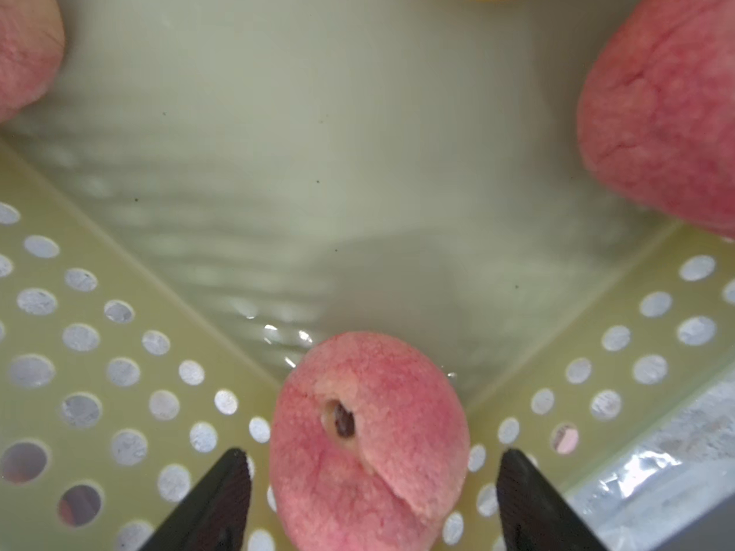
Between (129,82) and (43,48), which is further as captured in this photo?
(129,82)

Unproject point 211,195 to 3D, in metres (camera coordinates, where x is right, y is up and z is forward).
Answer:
(-0.056, 0.027, 0.142)

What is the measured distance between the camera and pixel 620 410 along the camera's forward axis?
112 millimetres

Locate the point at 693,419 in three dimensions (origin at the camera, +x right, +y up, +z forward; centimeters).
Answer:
(13.2, -5.4, 15.9)

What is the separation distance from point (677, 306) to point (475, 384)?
0.075 meters

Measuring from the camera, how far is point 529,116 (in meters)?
0.129

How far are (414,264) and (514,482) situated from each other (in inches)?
3.02

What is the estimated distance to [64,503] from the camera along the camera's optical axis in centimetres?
10.7

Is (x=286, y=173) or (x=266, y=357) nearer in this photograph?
(x=286, y=173)

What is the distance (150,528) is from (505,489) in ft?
0.310

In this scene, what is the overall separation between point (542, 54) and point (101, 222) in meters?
0.165

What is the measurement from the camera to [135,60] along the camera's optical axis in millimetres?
129

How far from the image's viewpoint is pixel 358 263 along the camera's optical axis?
14.7 centimetres

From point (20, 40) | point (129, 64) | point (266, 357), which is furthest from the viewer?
point (266, 357)

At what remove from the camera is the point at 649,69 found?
8.0 centimetres

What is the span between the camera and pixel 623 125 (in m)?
0.089

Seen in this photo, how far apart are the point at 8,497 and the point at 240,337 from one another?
0.245ft

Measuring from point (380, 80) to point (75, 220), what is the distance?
119mm

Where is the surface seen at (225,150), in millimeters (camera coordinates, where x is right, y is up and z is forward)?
(-50, 41, 136)

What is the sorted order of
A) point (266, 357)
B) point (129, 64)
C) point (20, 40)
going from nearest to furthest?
point (20, 40), point (129, 64), point (266, 357)

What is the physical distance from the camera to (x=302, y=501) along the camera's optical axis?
0.362 feet

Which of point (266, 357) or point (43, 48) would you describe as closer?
point (43, 48)

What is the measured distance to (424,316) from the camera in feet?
0.503
